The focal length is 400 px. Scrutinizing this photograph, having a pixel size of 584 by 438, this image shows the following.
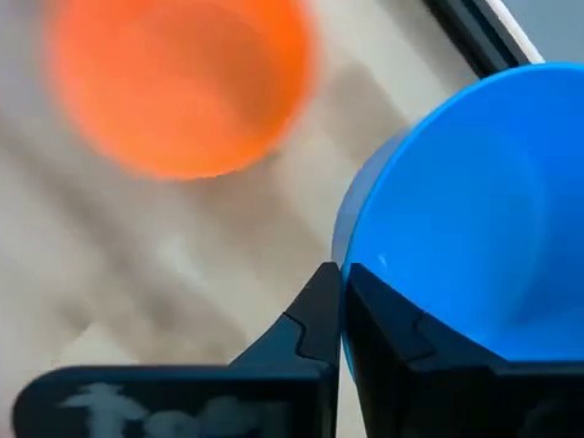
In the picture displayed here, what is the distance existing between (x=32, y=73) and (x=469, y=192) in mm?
236

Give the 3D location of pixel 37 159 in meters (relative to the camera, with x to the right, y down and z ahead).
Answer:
(-0.143, -0.033, 0.228)

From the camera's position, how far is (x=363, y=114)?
0.789 feet

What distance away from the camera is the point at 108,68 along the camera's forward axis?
0.684 ft

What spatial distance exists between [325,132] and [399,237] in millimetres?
116

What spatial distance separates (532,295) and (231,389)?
0.496 feet

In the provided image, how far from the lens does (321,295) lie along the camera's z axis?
0.275 feet

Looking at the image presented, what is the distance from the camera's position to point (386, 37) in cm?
23.9

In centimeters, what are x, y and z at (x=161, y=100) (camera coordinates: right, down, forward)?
(-7.4, -6.7, 22.8)

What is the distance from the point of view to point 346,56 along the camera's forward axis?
0.238 m

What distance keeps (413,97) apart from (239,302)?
0.541ft

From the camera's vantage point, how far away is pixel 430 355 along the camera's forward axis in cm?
6.0

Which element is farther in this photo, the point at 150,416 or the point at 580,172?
the point at 580,172

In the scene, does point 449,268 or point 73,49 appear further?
point 73,49

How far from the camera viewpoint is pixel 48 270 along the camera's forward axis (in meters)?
0.232

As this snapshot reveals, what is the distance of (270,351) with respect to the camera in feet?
0.203

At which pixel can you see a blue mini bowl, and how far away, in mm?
(521, 207), 145 mm

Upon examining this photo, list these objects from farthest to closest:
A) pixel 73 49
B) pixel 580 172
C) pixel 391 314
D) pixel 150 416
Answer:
pixel 73 49
pixel 580 172
pixel 391 314
pixel 150 416
